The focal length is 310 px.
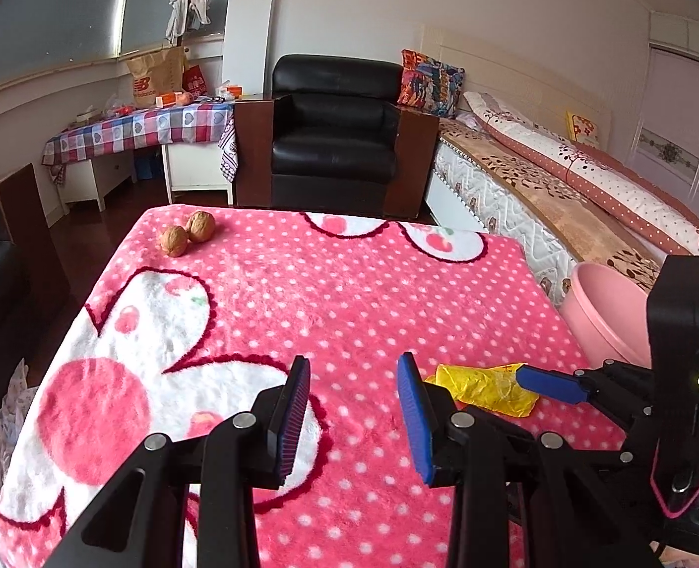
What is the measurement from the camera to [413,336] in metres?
0.258

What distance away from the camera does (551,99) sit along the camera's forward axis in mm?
1538

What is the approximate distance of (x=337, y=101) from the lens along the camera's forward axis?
4.899 ft

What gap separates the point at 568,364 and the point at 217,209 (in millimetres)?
443

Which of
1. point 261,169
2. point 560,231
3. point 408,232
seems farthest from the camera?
point 261,169

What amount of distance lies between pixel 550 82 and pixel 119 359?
8.372 ft

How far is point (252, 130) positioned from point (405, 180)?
738 mm

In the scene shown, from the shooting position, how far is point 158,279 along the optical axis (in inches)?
10.46

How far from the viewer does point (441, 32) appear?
1341mm

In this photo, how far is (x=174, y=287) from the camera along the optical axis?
10.35 inches

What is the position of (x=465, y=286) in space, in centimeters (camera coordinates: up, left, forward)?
(-0.3, -12.7, 32.1)

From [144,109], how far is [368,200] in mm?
1331

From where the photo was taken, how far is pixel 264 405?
0.089 metres

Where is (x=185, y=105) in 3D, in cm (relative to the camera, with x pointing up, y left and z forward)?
(88.1, 81.4, 116.1)

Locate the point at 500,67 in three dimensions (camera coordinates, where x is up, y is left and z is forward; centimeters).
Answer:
(142.0, -98.1, 144.2)

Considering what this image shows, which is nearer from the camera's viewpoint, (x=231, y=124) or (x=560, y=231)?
(x=560, y=231)

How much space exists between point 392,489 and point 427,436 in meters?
0.115

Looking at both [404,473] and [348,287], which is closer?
[404,473]

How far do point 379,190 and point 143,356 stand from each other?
1317mm

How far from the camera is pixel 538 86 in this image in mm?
1492

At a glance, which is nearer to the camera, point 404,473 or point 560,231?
point 404,473

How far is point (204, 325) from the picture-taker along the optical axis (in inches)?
9.32

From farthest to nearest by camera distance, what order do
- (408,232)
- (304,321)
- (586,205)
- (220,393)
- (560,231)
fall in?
1. (586,205)
2. (560,231)
3. (408,232)
4. (304,321)
5. (220,393)
